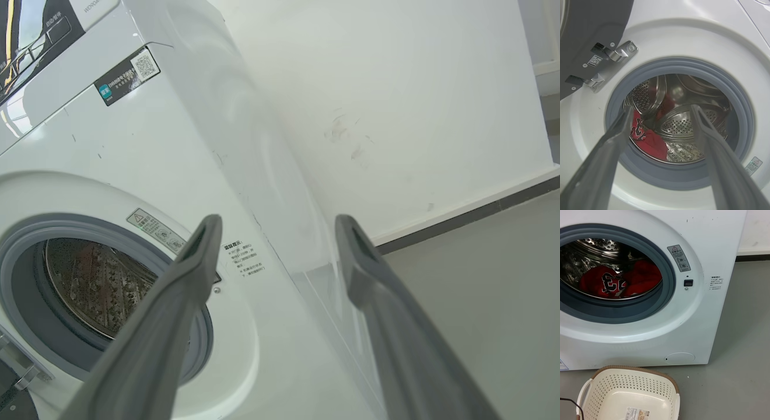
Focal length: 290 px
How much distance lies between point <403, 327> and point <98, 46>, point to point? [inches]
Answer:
12.8 in
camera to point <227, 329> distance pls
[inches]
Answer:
16.1 in
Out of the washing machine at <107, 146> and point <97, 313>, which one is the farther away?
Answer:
Point <97, 313>
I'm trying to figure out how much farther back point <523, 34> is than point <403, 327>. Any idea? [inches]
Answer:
25.3 in
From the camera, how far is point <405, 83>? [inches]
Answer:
31.5 in
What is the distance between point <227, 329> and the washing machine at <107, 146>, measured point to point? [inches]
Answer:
11.2 in
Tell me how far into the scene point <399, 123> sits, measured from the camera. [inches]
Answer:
33.2 in
